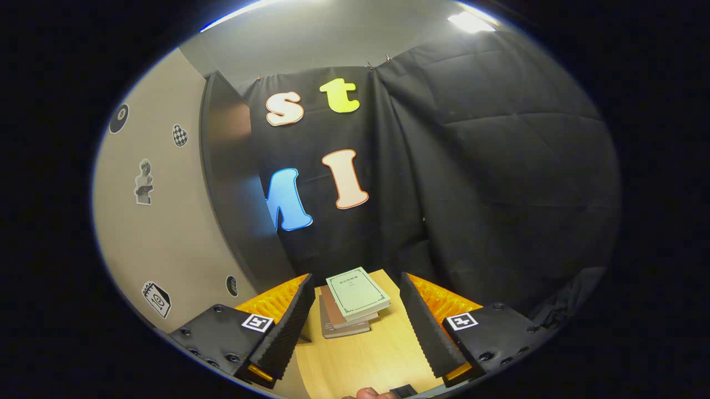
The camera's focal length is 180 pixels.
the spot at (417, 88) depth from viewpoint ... 61.9 centimetres
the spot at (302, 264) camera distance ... 77.6 centimetres
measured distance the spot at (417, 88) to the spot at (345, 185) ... 64.1 centimetres
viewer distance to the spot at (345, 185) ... 82.0 centimetres
